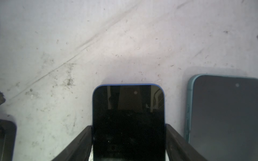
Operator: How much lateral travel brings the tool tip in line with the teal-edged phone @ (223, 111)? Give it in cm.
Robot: From here, 9.3 cm right.
